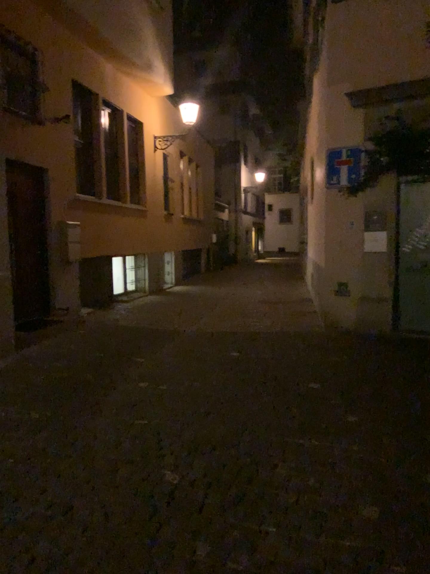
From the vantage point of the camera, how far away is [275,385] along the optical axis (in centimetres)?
455

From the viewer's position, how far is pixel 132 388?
4.60m

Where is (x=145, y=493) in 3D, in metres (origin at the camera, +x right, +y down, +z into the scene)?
(-0.40, 1.25, 2.80)

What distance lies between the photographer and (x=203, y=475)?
9.78 feet

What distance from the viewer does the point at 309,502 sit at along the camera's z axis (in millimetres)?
2684

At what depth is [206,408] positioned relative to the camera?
405 cm

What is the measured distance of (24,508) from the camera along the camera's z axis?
8.60 feet

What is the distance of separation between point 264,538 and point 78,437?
1.69 meters

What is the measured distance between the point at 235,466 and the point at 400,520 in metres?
1.03

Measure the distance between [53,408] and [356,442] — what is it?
247 cm

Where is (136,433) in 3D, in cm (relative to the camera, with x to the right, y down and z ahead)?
(-58, 115, 359)

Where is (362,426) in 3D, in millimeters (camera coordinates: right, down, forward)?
(1128, 1100, 3607)

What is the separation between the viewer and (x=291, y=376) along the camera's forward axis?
4.78m

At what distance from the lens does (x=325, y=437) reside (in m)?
3.45

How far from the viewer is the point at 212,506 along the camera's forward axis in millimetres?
2664
